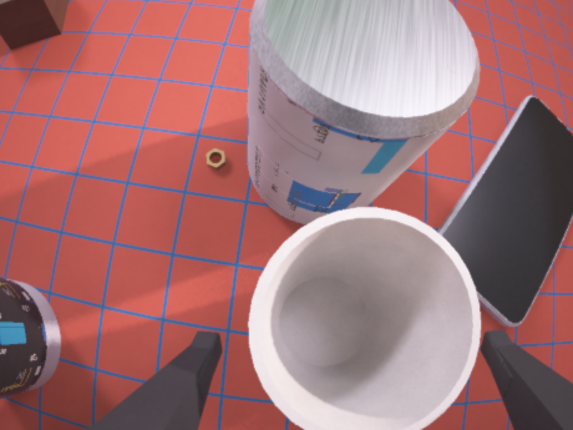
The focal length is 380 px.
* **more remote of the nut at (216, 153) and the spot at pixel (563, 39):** the spot at pixel (563, 39)
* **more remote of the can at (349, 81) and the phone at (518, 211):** the phone
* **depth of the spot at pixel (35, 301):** 16 centimetres
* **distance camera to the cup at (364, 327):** 18 centimetres
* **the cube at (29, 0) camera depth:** 17 centimetres
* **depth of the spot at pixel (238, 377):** 17 centimetres
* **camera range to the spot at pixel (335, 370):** 16 centimetres
